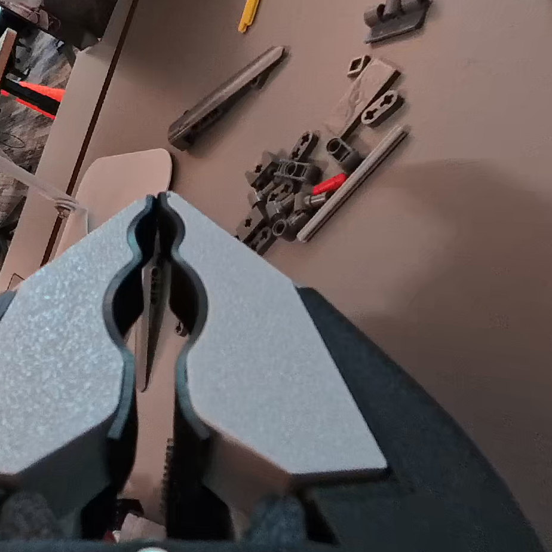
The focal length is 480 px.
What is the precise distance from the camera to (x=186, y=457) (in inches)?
3.00

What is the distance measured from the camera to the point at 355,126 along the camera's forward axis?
0.21 metres

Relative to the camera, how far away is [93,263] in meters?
0.10

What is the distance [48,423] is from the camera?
0.06m

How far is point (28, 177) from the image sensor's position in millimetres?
327

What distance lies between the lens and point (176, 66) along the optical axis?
0.35m

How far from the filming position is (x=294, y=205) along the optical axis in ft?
0.68

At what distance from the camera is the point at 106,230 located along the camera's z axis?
10.6 cm
